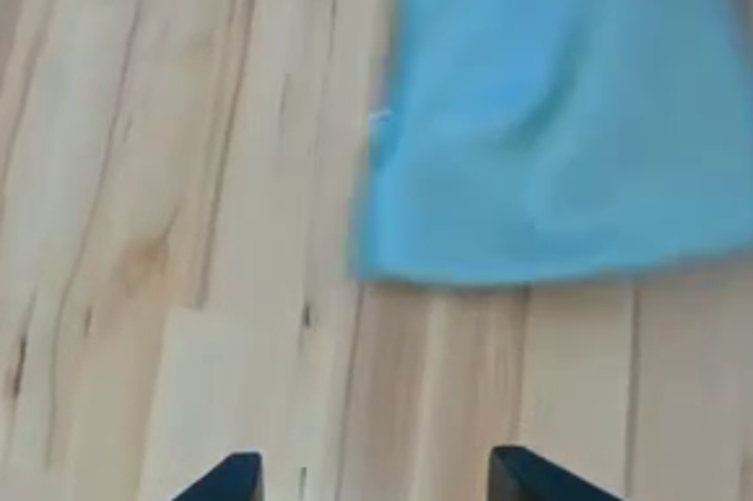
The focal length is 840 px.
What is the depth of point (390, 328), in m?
0.39
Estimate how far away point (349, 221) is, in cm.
40.9
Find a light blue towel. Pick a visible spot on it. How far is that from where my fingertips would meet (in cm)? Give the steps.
Where the fingertips would meet: at (371, 488), depth ≈ 11.0 cm
Light blue towel: at (582, 159), depth ≈ 37.2 cm
Forward = object depth − fingertip depth = 37.2 − 11.0 = 26.2 cm
Right of the fingertips ≈ 11.8 cm
Down from the fingertips ≈ -10.0 cm
Total distance = √(forward² + right² + down²) = √(26.2² + 11.8² + (-10.0)²) = 30.4 cm
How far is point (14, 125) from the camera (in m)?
0.48
